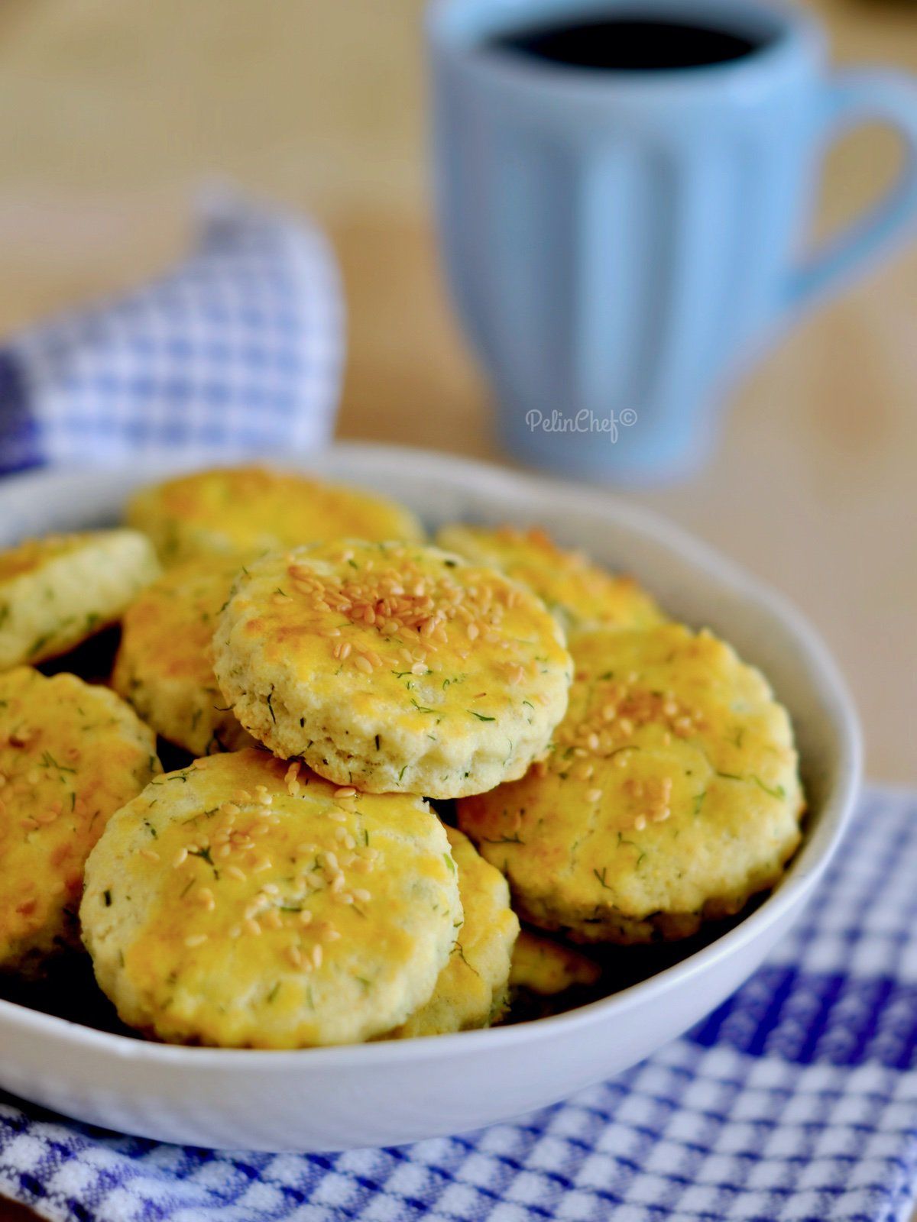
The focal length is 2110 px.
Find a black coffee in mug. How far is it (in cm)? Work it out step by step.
Pixel: (626, 44)
Edge pixels: (487, 42), (761, 44)
Size in the image = sqrt((761 - 487)^2 + (44 - 42)^2) = 274 px
True size ≈ 6.7 cm
Distance from the camera = focal length * true size / size in the image = 2110 * 6.7 / 274 = 51.6 cm
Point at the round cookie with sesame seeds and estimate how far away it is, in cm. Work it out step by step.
Pixel: (267, 907)
Edge pixels: (83, 903), (461, 910)
Size in the image = sqrt((461 - 83)^2 + (910 - 903)^2) = 378 px
True size ≈ 6.0 cm
Distance from the camera = focal length * true size / size in the image = 2110 * 6.0 / 378 = 33.5 cm
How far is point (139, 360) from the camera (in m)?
0.494
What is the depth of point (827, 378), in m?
0.582
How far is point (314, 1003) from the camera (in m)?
0.330
